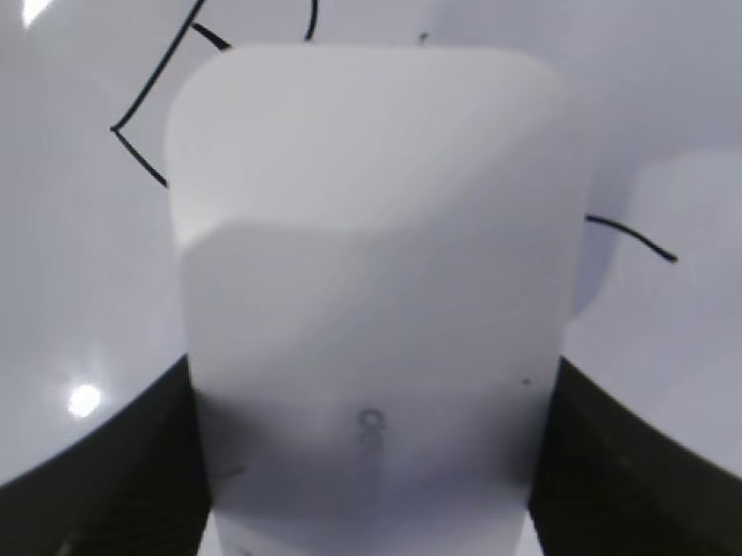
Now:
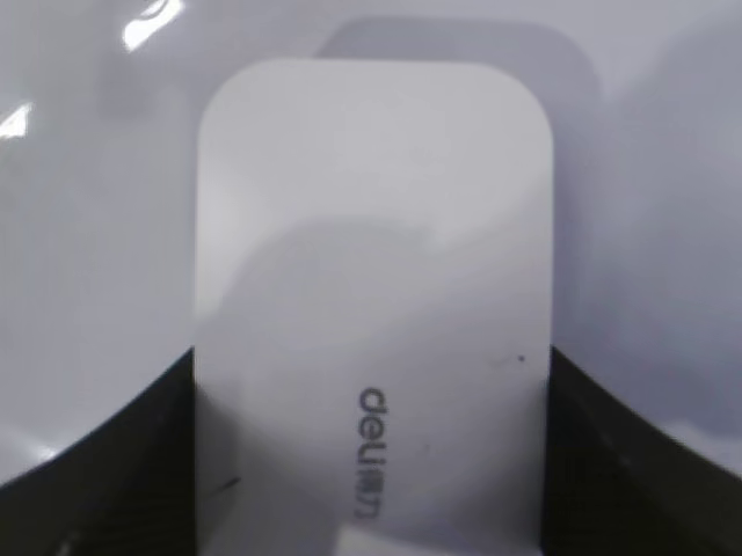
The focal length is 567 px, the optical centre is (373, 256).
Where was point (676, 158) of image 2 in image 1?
out of view
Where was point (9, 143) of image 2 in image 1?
out of view
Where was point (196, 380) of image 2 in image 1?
on the gripper
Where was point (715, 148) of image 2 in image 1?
out of view
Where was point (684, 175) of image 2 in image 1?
out of view
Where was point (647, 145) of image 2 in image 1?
out of view
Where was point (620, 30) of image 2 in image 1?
out of view
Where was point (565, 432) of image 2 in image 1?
on the gripper
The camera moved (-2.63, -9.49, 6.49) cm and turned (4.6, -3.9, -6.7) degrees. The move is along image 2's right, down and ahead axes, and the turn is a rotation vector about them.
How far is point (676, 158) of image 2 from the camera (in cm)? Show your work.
Same point in image 1: out of view, so can't triangulate
Depth ≈ 12.1 cm
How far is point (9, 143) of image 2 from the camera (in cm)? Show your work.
Same point in image 1: out of view, so can't triangulate
Depth ≈ 13.7 cm
